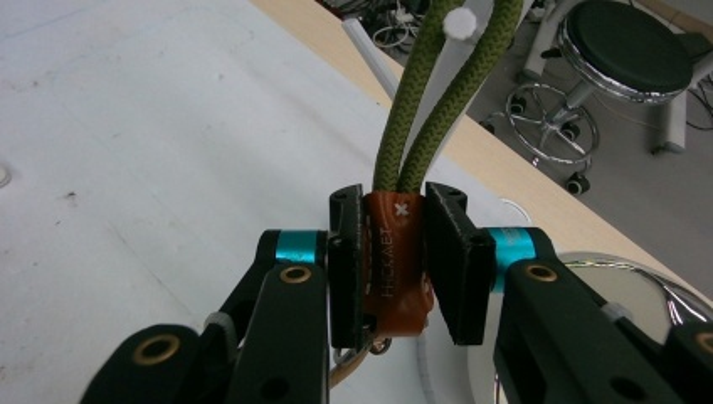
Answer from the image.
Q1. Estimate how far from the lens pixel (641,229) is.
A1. 117.5cm

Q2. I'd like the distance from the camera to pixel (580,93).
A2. 100.4cm

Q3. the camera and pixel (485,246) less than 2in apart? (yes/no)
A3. no

